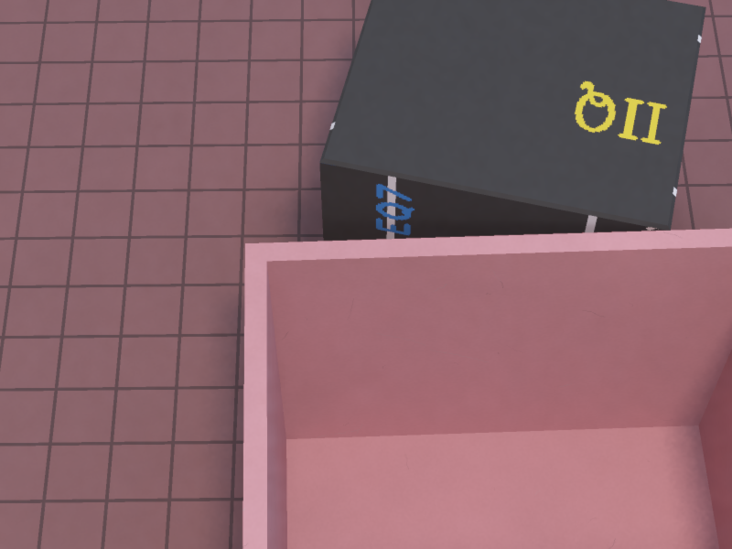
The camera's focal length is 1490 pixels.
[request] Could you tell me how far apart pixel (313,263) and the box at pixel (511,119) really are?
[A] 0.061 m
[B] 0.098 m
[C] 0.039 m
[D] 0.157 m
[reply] [A] 0.061 m
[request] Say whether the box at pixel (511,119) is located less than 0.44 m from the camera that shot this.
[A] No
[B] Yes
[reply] [B] Yes
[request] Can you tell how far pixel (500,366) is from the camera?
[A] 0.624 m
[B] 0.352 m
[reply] [B] 0.352 m
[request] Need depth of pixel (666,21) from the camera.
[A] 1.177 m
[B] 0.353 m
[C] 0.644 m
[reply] [B] 0.353 m
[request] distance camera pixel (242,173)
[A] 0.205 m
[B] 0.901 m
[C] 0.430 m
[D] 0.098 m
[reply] [C] 0.430 m
